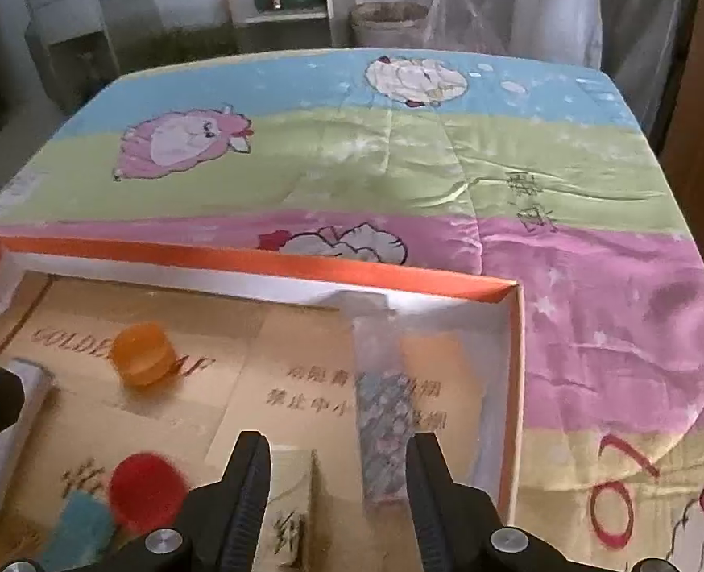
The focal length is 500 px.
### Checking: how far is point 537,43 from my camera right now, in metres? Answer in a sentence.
The camera is 1.110 m from point 537,43.

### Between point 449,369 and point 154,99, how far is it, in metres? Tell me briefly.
Straight line: 0.393 m.

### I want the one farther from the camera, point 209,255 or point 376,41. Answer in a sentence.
Point 376,41 is further.

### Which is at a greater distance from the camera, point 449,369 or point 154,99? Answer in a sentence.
Point 154,99 is deeper.

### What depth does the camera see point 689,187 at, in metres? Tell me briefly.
Estimated at 0.745 m.

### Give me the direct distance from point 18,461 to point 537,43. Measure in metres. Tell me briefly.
About 1.327 m.

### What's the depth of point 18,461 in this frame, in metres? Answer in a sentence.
I'd estimate 0.181 m.

